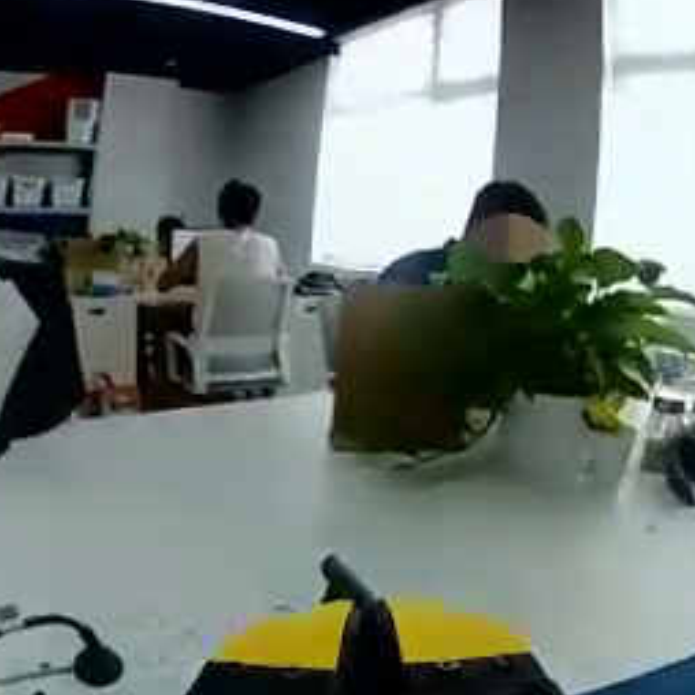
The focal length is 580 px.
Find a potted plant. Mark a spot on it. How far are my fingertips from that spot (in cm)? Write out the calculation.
Where the fingertips would meet: at (365, 565), depth ≈ 12.4 cm
Potted plant: at (565, 321), depth ≈ 73.8 cm
Ahead = object depth − fingertip depth = 73.8 − 12.4 = 61.4 cm
Right of the fingertips ≈ 25.4 cm
Down from the fingertips ≈ -8.0 cm
Total distance = √(ahead² + right² + down²) = √(61.4² + 25.4² + (-8.0)²) = 66.9 cm
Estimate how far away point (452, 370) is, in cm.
84.1
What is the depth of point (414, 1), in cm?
324.2
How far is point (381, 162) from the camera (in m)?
3.698
